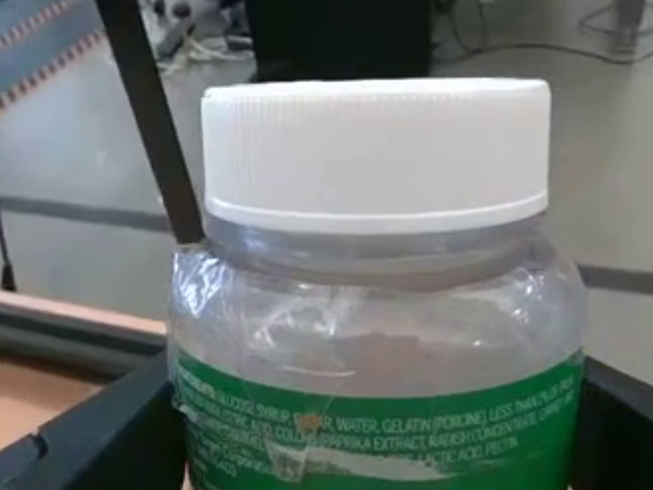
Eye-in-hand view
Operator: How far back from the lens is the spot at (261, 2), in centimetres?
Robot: 188.5 centimetres
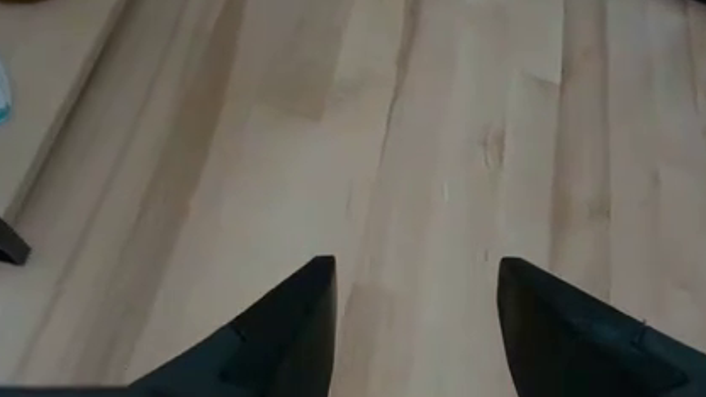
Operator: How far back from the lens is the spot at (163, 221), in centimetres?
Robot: 33.9 centimetres
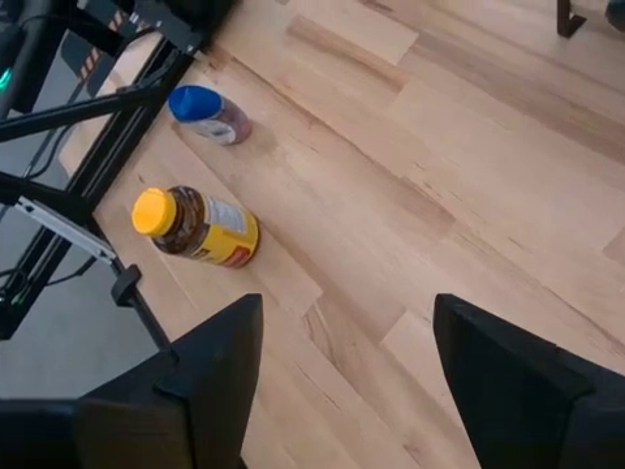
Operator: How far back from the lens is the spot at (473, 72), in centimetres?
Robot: 41.2 centimetres
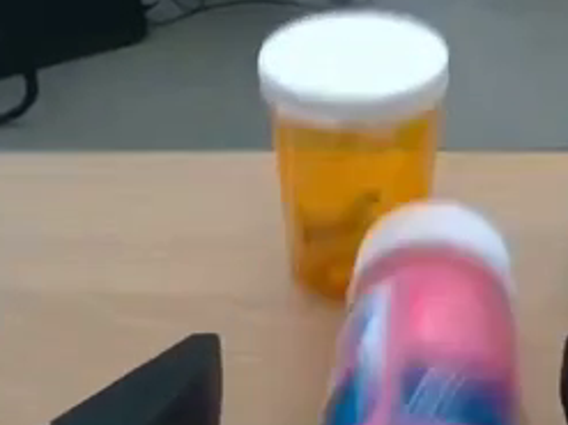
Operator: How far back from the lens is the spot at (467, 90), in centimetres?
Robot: 207.0 centimetres
